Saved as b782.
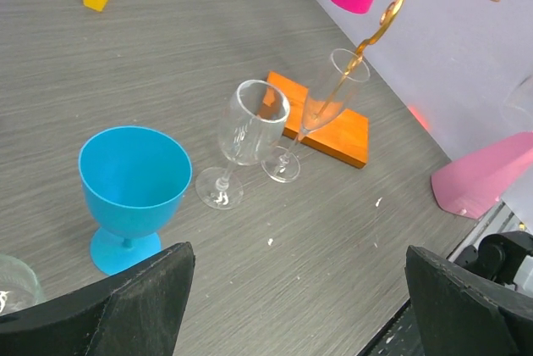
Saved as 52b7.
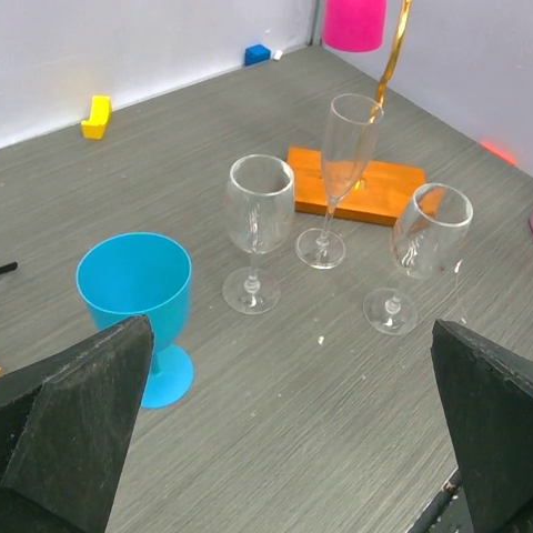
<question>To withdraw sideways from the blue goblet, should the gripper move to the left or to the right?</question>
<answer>right</answer>
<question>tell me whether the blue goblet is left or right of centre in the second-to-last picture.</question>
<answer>left</answer>
